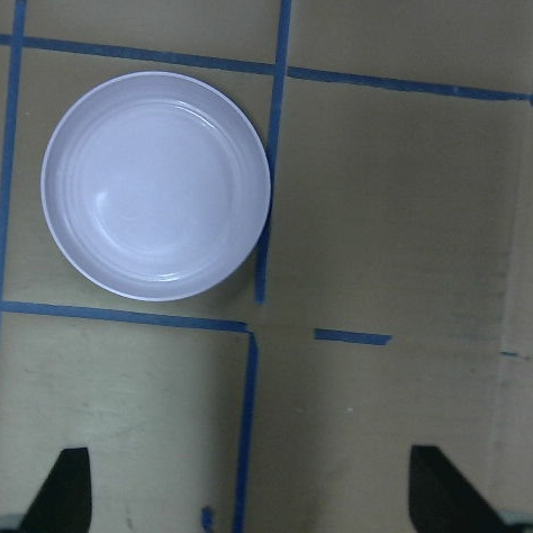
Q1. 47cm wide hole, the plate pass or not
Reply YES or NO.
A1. YES

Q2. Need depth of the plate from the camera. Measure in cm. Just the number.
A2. 47.8

